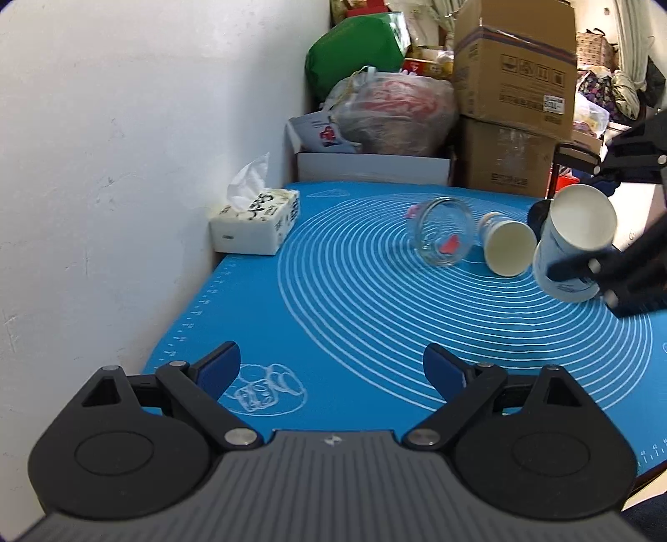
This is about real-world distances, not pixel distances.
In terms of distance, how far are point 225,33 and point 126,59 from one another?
21.7cm

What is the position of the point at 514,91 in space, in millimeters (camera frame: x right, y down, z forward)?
(400, -400, 519)

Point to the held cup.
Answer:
(577,245)

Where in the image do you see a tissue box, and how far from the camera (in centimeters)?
[257,221], 37.0 centimeters

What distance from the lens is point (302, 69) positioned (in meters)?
0.74

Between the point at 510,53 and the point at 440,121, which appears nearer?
the point at 510,53

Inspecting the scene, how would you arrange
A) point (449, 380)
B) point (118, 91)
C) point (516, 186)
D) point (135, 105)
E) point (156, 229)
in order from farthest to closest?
point (516, 186), point (156, 229), point (135, 105), point (118, 91), point (449, 380)

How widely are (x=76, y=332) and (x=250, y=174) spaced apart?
30.6cm

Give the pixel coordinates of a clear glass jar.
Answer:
(443, 231)

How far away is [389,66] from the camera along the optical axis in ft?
2.31

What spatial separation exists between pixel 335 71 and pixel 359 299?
2.412 feet

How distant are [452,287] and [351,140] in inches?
20.46

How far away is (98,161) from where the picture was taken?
0.18 meters

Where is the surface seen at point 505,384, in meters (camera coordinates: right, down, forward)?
(0.053, 0.035, 0.081)

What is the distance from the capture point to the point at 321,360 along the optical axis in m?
0.24

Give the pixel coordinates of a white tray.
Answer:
(373, 166)

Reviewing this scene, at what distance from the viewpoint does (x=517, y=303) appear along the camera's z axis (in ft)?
0.96

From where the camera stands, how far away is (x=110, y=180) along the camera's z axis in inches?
7.90

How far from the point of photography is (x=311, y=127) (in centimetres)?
65.4

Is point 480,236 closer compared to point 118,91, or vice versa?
point 118,91

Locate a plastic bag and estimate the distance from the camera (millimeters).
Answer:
(396, 110), 683 millimeters

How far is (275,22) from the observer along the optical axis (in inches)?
19.58
